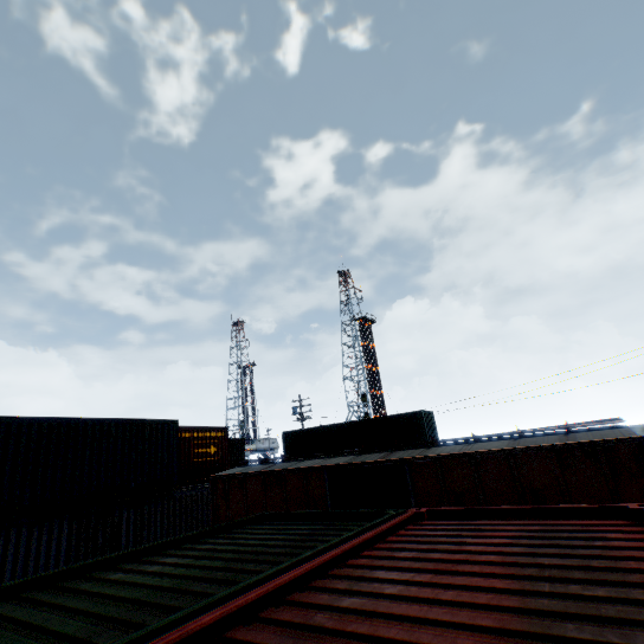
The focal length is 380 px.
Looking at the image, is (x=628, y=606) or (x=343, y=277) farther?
(x=343, y=277)

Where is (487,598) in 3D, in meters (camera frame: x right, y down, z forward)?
(1.00, 1.71, 2.39)

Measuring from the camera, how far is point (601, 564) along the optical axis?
2.81m

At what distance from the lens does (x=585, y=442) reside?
341 inches

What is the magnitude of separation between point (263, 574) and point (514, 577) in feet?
5.98

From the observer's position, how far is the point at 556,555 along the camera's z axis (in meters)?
3.13

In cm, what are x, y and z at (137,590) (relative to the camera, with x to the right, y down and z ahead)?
(-160, 234, 317)

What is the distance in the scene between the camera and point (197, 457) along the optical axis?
20.2 m

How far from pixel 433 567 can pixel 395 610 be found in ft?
2.88

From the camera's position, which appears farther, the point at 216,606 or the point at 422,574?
the point at 422,574

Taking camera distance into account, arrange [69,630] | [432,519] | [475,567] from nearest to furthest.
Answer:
1. [69,630]
2. [475,567]
3. [432,519]

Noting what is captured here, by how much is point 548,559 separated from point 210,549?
141 inches

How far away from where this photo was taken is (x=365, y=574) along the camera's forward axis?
304cm

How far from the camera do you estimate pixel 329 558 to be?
129 inches

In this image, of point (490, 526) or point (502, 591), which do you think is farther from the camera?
point (490, 526)

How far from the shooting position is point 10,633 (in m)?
2.46

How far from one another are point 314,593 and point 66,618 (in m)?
1.82

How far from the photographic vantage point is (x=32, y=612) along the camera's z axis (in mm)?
2841

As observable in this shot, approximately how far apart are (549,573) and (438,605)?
909 mm

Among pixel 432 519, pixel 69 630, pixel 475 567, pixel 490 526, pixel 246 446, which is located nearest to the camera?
pixel 69 630

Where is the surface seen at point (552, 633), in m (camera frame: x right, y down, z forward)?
(1.11, 1.53, 1.91)

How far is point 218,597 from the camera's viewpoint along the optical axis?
249cm

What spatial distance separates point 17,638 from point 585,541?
4395 millimetres
